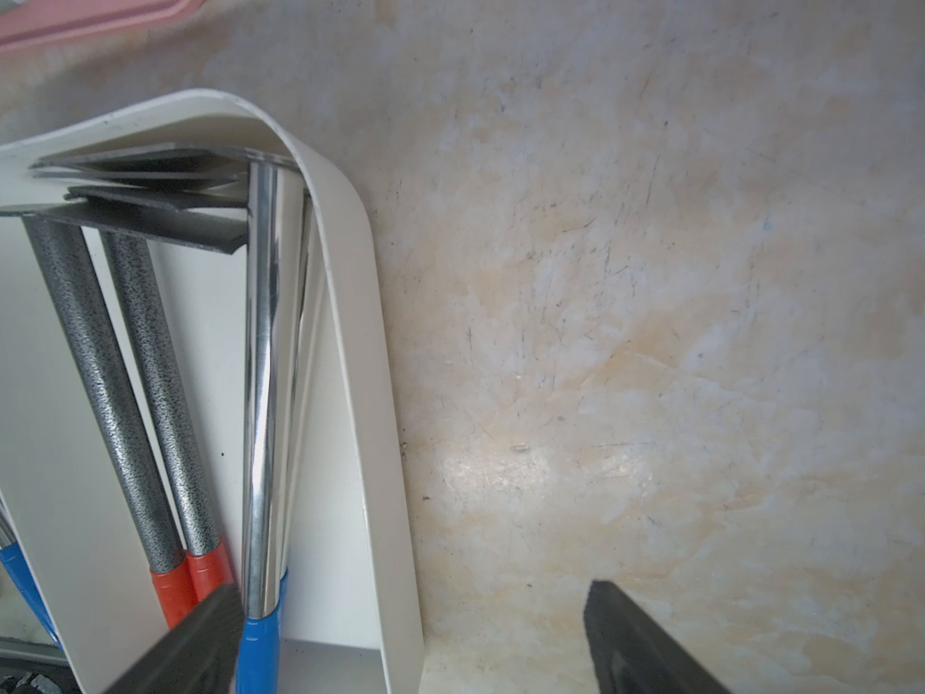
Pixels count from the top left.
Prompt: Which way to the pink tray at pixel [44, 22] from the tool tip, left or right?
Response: I'd say left.

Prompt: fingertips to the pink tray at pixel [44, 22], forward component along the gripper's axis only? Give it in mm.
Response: That'd be 235 millimeters.

